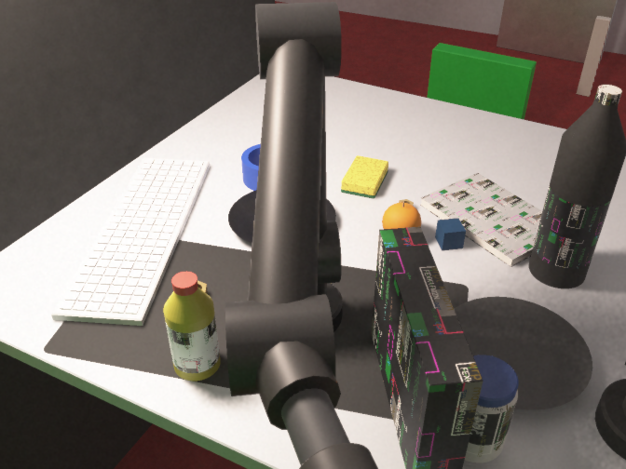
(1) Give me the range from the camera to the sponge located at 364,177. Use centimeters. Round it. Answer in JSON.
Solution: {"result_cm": 122}
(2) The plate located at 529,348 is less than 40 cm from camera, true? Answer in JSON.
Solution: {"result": false}
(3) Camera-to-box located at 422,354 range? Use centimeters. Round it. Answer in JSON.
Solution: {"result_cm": 66}
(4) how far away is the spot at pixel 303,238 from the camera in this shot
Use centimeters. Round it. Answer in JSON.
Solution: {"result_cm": 62}
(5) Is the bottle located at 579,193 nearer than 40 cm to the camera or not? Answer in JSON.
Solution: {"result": false}
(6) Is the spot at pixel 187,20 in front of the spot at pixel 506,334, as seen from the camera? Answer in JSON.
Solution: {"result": false}
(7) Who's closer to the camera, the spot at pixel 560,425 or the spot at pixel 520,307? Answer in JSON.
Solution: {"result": "spot at pixel 560,425"}
